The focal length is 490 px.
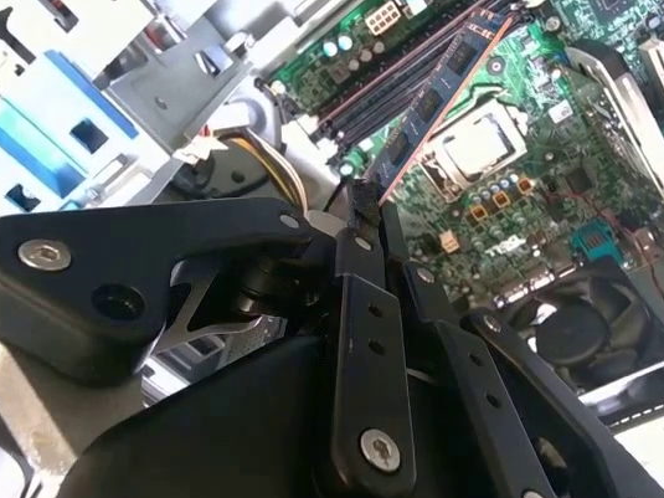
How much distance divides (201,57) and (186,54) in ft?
0.048

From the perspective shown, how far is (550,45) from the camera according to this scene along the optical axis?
29.3 centimetres

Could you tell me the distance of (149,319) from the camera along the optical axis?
2.77 inches

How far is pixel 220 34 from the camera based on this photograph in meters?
0.317

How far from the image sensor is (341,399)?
2.68 inches

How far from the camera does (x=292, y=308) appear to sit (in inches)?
4.41

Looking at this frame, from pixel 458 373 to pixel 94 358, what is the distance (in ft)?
0.186

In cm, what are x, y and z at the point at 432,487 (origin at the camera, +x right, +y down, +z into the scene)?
(1.4, 3.4, 7.0)

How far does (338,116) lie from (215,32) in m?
0.091

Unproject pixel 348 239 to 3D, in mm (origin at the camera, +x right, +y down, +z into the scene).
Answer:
(4, -3, 123)

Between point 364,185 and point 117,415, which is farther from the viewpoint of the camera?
point 364,185

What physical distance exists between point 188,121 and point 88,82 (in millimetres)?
48

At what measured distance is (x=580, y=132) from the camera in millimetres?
321

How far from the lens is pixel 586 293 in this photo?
305 mm

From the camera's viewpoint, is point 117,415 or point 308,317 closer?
point 117,415

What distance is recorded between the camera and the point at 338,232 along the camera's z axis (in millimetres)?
128

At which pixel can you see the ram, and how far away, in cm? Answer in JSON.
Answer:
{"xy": [441, 96], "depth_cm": 15.3}

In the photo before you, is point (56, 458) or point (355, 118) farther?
point (355, 118)
